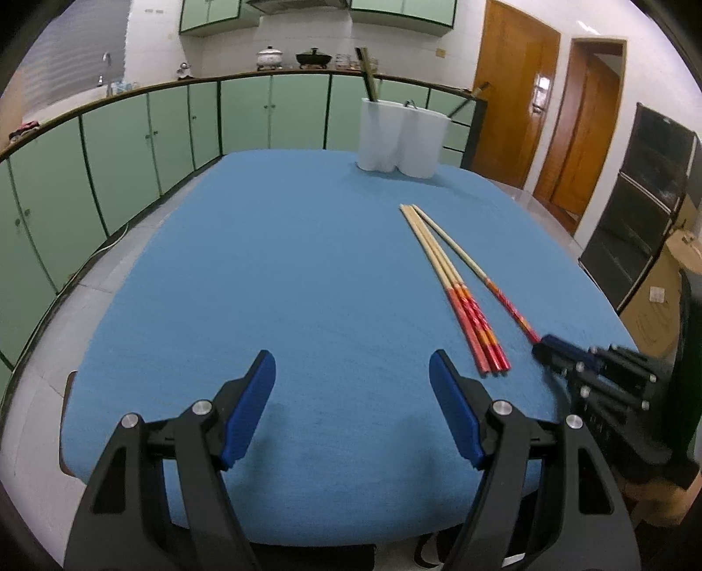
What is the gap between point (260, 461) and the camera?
109 millimetres

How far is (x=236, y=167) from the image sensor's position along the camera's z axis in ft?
1.323

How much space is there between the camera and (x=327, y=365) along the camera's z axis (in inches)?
6.17

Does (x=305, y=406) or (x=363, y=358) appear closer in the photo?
(x=305, y=406)

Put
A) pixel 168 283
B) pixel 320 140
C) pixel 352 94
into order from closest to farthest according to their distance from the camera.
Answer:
pixel 168 283 → pixel 352 94 → pixel 320 140

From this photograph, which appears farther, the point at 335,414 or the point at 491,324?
the point at 491,324

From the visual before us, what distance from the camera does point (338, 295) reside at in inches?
7.92

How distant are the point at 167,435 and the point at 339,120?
2.159 m

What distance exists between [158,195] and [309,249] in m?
1.660

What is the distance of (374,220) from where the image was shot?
0.966ft

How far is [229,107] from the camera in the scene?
5.491ft

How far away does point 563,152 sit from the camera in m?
1.921

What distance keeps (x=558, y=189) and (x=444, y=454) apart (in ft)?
10.796

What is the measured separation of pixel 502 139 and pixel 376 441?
2.983 metres

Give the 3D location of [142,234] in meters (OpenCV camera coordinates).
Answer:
(-1.115, -0.283, 1.087)

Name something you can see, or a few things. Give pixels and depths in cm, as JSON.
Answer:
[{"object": "blue tablecloth", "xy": [263, 272], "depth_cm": 21.1}, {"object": "white two-part utensil holder", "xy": [402, 139], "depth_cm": 39.2}]

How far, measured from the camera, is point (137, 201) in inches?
43.63

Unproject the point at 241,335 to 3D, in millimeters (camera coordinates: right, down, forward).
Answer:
(-73, 31, 164)
